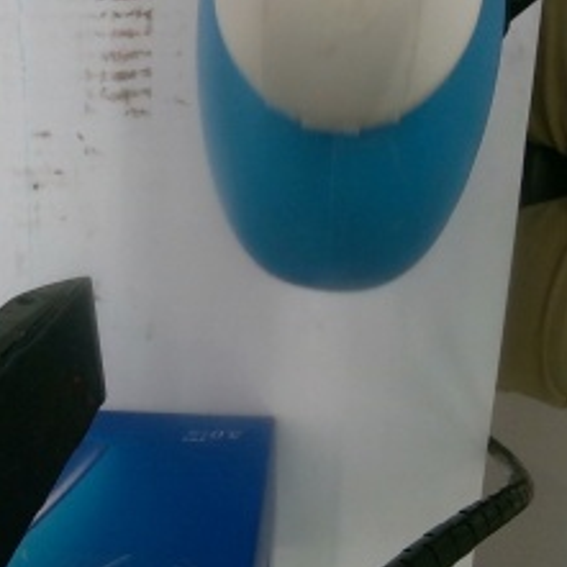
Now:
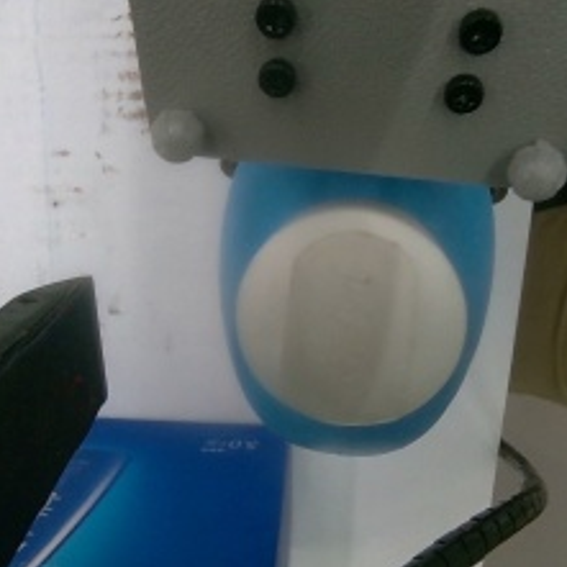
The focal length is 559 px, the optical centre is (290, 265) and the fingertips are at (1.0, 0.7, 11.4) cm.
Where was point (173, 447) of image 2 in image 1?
[152, 437]
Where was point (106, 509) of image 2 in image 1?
[79, 498]
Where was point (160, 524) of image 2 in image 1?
[136, 512]
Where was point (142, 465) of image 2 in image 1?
[119, 455]
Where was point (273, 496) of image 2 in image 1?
[256, 485]
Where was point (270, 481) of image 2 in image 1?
[254, 470]
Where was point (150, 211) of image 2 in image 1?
[132, 194]
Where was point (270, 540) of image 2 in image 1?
[251, 530]
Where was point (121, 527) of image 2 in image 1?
[95, 515]
